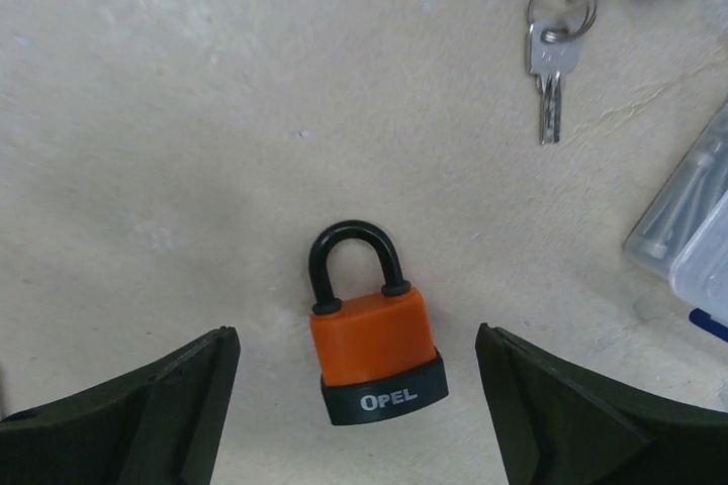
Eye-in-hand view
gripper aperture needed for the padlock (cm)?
4.1 centimeters
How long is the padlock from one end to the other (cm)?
7.2 centimeters
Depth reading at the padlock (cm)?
15.4 centimeters
